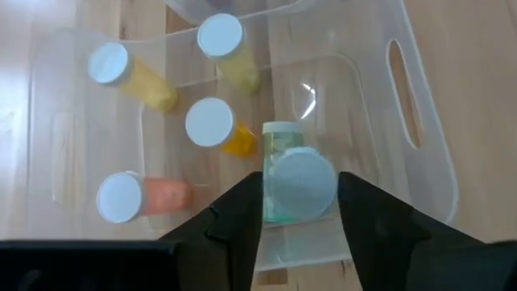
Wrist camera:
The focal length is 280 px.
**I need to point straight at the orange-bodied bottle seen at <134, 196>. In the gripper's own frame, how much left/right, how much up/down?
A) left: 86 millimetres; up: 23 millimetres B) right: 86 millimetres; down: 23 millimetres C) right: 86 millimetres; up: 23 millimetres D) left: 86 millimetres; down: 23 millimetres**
D) left: 86 millimetres; down: 23 millimetres

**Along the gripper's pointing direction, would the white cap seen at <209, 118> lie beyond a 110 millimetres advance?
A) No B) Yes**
A) No

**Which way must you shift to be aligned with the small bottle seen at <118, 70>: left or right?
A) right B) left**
B) left

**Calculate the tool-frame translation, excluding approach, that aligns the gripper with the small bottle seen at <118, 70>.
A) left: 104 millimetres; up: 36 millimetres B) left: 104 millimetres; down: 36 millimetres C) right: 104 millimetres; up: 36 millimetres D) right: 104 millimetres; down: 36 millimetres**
A) left: 104 millimetres; up: 36 millimetres

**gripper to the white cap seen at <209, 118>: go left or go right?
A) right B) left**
B) left

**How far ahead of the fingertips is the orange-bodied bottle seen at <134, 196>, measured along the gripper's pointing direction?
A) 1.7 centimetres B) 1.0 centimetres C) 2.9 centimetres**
C) 2.9 centimetres

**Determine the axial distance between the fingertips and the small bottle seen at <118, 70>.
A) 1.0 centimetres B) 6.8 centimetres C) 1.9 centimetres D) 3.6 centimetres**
B) 6.8 centimetres

